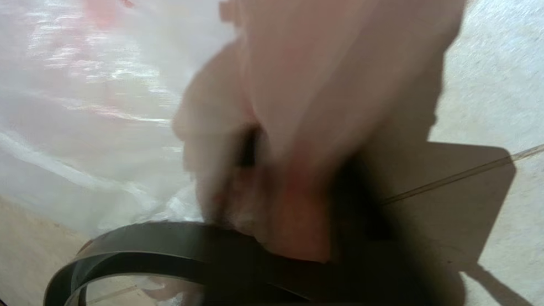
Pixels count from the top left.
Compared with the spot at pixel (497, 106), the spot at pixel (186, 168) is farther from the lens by 34 millimetres.
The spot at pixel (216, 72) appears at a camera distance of 155 millimetres.
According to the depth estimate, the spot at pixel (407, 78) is 142 millimetres from the camera.
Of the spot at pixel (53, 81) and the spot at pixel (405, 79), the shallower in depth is the spot at pixel (405, 79).
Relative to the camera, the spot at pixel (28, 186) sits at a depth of 223 millimetres.
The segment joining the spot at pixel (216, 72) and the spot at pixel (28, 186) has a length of 160 millimetres.
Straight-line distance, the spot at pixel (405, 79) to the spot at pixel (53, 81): 166 millimetres.
